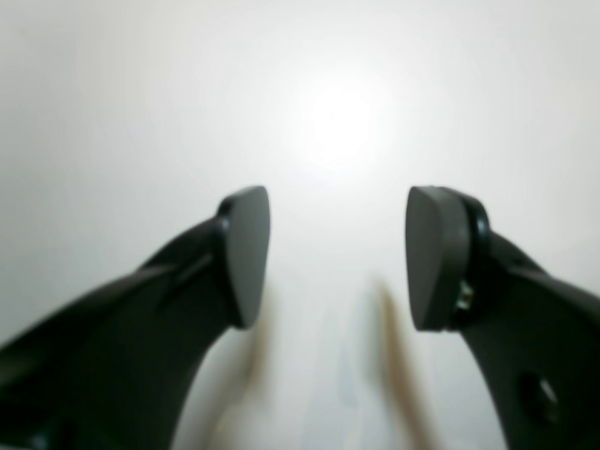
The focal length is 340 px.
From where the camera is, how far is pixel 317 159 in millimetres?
180

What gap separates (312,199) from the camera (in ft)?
0.579

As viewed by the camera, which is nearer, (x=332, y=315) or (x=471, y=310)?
(x=471, y=310)

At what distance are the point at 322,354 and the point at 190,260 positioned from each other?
4.14 inches

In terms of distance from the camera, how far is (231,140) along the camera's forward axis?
18.7 centimetres

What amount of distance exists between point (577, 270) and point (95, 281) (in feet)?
0.794

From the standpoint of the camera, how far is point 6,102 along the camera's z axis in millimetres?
204

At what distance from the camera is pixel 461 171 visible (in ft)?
0.561

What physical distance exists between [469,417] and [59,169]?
0.241m

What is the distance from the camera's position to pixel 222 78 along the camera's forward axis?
0.637 ft

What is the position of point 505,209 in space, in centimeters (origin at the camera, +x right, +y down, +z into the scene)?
(10.7, -0.8, 16.5)

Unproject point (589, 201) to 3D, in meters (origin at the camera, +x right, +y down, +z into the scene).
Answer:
(0.153, -0.013, 0.161)

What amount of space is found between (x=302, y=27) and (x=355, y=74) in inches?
1.64

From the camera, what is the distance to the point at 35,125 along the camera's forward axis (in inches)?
7.85

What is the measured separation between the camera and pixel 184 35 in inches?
7.93

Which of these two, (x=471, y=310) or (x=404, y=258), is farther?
(x=404, y=258)

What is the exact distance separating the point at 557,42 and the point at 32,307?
1.027 ft

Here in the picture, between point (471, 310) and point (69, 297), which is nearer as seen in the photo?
point (471, 310)

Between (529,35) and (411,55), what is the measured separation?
7.0 cm

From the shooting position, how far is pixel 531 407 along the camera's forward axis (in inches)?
2.52

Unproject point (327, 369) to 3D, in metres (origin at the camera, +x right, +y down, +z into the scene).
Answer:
(0.014, 0.069, 0.160)
